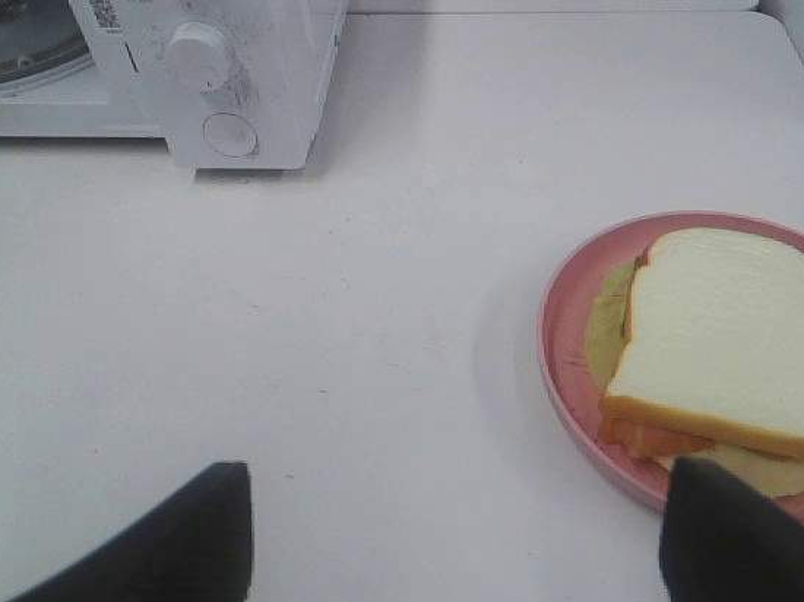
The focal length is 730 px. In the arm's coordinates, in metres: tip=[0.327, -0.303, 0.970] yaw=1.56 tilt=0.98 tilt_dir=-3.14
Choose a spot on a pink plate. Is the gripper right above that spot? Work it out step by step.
Pink plate: at (575, 386)
Spot straight below the gripper: below the picture
Gap right in the picture ~ 0.068 m
Gap up in the picture ~ 0.165 m
Picture right, in the arm's axes = (cos(yaw), sin(yaw)) = (cos(1.56), sin(1.56)) = (0.011, 1.000)
Picture up, in the arm's axes = (-sin(yaw), cos(yaw)) = (-1.000, 0.011)
Move = gap right * picture right + gap up * picture up = 0.068 * (0.011, 1.000) + 0.165 * (-1.000, 0.011) = (-0.164, 0.070) m
Target = tip + move = (0.327, -0.303) + (-0.164, 0.070) = (0.163, -0.233) m
Length of the move = sqrt((-0.164)**2 + 0.070**2) = 0.178 m
Lined up (within 0.02 m)? 0.178 >= 0.02, so no
